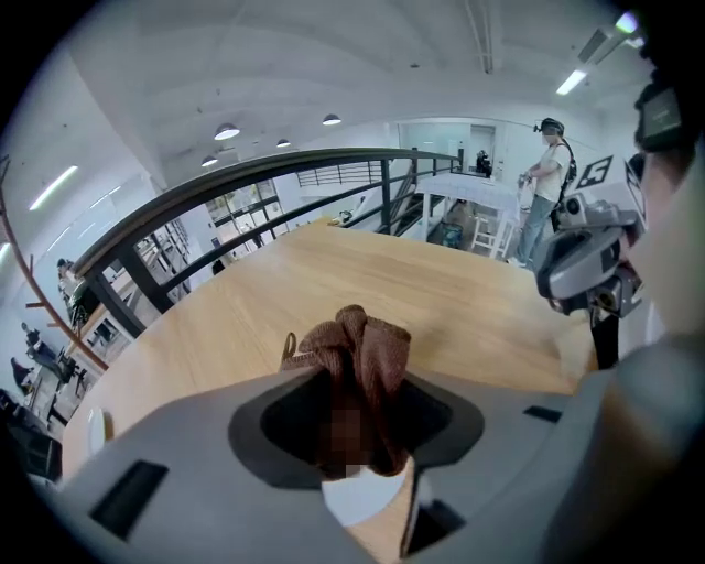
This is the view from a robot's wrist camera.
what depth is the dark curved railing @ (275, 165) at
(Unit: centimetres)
45 cm
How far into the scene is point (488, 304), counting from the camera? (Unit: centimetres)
21 cm
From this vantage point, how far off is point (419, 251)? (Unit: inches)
14 in
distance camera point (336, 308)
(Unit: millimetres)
248 mm
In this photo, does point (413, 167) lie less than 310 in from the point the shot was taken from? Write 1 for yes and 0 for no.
1
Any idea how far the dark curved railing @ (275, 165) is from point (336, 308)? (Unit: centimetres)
52 cm
